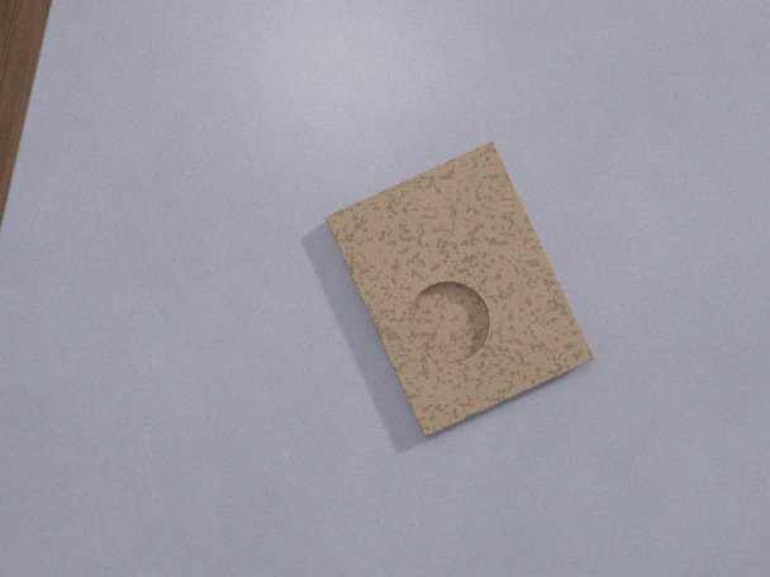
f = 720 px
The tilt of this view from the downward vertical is 2 degrees.
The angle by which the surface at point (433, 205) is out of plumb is 90 degrees.
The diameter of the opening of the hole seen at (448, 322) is 34 mm.
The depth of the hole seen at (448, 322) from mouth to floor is 6 mm.
